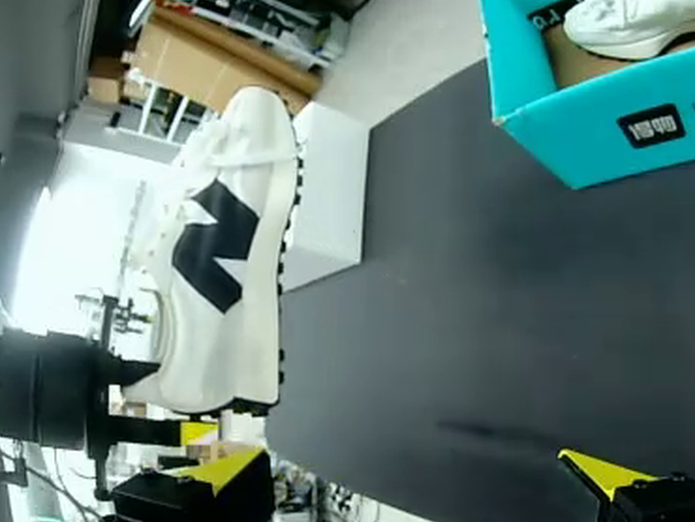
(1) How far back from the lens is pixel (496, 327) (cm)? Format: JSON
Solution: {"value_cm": 44}
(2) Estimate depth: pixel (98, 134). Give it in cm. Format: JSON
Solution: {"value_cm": 425}
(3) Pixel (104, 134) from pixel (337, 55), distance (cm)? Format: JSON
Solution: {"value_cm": 322}
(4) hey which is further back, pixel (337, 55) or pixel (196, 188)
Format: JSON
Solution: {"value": "pixel (337, 55)"}
